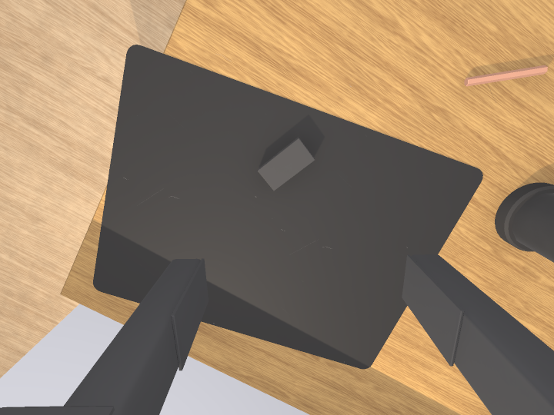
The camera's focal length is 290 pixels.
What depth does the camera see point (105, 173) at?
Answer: 119 centimeters
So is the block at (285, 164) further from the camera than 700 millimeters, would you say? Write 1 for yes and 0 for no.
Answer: 0
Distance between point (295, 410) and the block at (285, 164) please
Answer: 63 centimeters
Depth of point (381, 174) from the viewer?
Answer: 37 centimeters
